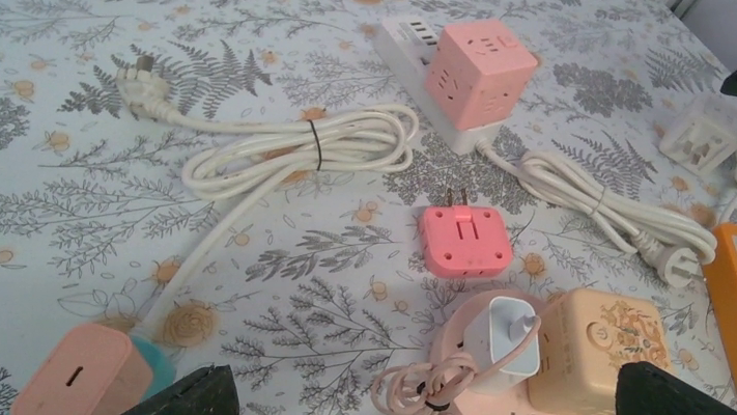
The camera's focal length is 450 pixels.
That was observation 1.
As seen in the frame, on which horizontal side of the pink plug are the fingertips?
Left
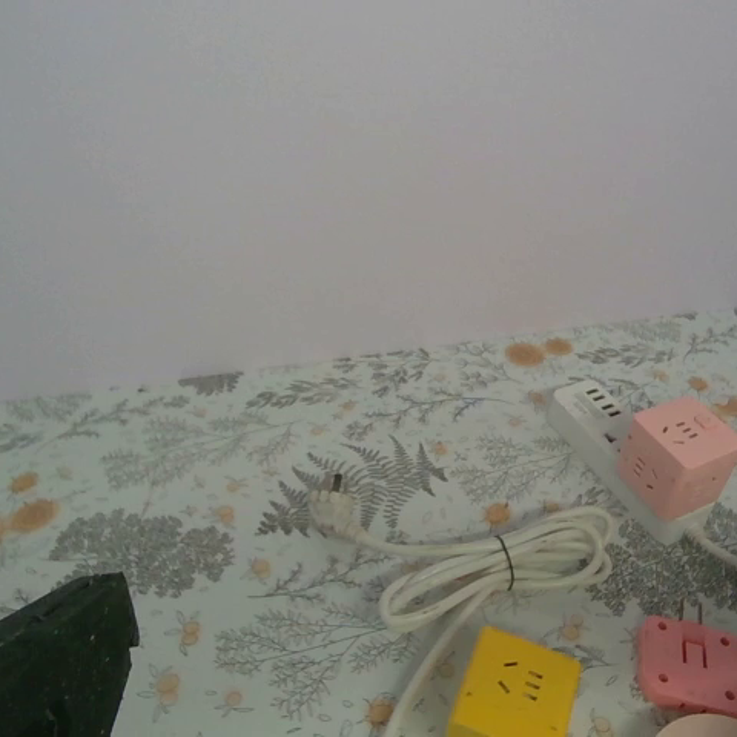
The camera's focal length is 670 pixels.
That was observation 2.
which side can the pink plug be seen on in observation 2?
Right
